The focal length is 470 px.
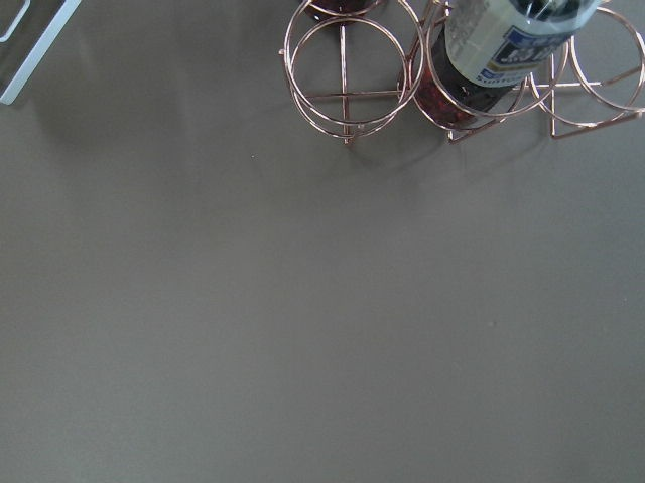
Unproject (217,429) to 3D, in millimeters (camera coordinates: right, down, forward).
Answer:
(-97, 171, 432)

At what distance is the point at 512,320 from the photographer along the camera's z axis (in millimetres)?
428

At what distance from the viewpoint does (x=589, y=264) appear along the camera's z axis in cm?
42.6

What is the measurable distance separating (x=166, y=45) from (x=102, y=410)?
1.104 ft

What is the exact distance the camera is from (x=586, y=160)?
16.62 inches

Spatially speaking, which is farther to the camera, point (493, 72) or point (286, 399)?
point (286, 399)

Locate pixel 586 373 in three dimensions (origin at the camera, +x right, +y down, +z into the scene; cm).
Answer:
(24.2, 11.9, 43.0)

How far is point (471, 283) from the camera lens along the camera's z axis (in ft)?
1.401

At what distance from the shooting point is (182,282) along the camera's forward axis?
0.426 m

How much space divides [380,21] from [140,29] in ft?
0.700

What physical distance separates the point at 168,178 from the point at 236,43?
0.135 meters

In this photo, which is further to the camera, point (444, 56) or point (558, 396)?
point (558, 396)

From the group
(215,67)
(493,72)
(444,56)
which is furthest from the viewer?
(215,67)

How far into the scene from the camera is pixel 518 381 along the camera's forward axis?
431mm

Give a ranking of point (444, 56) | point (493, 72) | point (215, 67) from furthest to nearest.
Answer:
point (215, 67) > point (444, 56) > point (493, 72)

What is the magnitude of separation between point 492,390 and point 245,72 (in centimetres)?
36.6

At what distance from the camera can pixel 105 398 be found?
0.431m

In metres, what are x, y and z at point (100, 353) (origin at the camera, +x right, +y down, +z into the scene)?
(-0.204, 0.100, 0.429)

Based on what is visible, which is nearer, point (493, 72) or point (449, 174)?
point (493, 72)

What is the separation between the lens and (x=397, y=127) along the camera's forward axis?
42.0 centimetres

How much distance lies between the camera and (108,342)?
428 mm

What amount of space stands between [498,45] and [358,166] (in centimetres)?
17.1

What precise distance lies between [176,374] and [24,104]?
28.0cm
